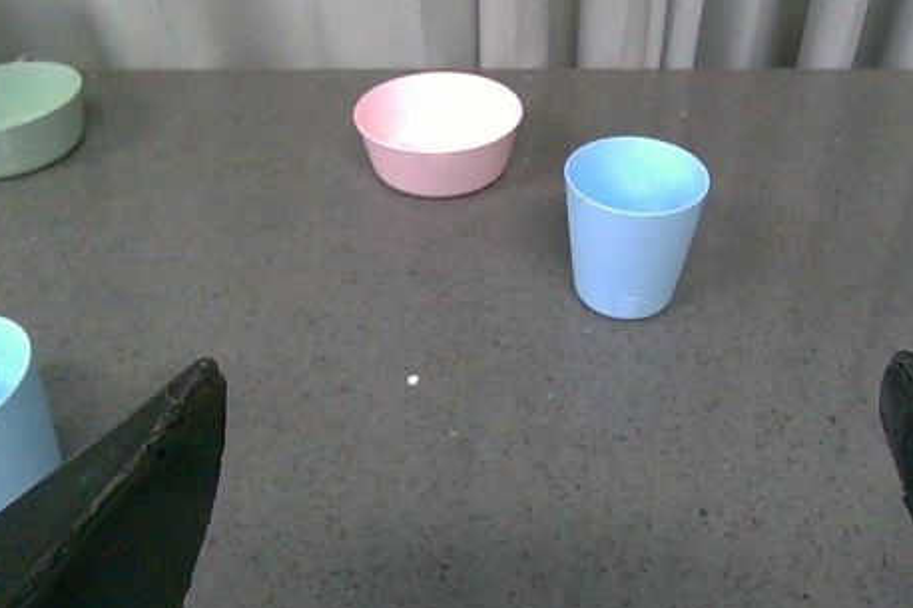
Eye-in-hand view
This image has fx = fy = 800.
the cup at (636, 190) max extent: 10.6 centimeters.
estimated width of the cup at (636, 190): 6.7 centimeters.
